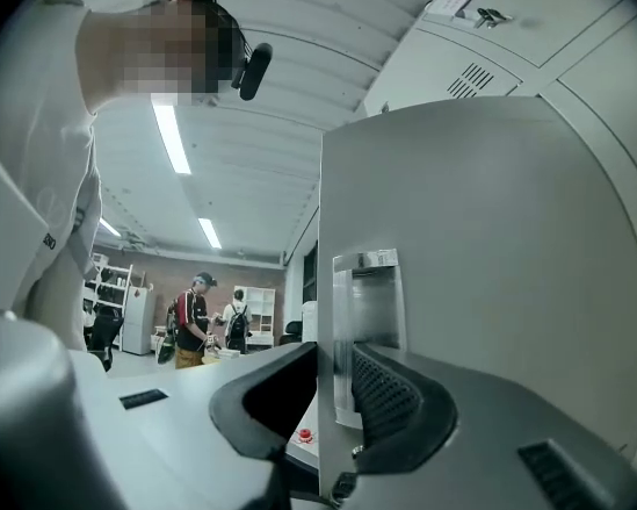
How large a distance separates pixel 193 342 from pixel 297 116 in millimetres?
2554

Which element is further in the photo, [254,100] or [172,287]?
[172,287]

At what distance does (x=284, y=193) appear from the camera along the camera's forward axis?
2449 mm

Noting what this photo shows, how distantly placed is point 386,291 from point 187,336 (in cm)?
233.0

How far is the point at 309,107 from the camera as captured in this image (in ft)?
4.287

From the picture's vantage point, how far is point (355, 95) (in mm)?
1180

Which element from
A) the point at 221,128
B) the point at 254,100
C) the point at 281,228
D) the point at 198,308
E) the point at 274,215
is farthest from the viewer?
the point at 281,228

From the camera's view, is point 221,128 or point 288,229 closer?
point 221,128

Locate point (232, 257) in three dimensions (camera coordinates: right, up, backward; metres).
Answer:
(-2.182, -0.057, -4.271)

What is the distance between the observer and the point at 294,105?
50.60 inches

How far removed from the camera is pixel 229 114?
132.1cm

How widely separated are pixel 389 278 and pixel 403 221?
0.040m

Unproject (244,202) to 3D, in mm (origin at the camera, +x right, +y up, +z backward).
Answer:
(-1181, 822, -2641)

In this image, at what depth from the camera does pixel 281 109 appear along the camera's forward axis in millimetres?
1328

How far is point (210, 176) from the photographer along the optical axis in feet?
6.774

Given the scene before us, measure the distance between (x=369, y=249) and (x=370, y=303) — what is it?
37 millimetres

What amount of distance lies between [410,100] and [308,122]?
1.555 m

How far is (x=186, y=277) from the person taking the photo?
13.055 feet

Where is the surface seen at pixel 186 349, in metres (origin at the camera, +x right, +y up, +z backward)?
(-1.492, -1.034, -1.589)

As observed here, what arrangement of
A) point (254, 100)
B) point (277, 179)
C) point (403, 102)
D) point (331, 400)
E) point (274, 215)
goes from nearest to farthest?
point (331, 400) → point (403, 102) → point (254, 100) → point (277, 179) → point (274, 215)

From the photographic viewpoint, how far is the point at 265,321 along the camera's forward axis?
4113mm

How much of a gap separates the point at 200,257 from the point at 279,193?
3.066 meters
